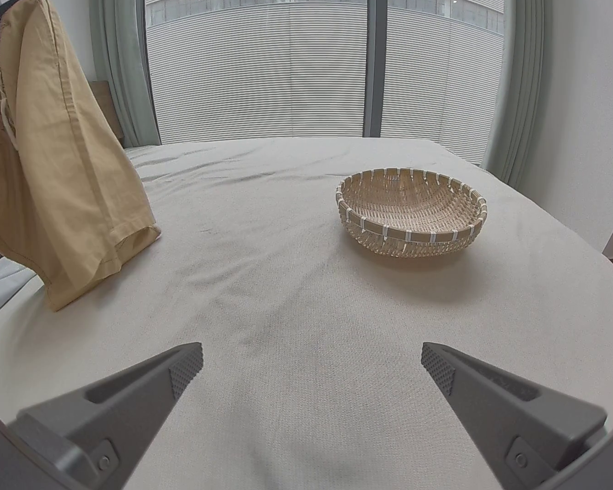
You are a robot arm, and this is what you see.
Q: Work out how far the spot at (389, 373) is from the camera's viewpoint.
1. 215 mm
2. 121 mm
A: 1
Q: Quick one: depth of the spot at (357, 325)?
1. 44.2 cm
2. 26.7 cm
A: 2
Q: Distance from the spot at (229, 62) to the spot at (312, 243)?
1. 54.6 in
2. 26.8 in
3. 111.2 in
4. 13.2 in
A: 1
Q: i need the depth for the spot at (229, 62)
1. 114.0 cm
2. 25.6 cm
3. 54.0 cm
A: 1
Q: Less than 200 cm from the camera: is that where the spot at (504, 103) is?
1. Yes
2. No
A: 1
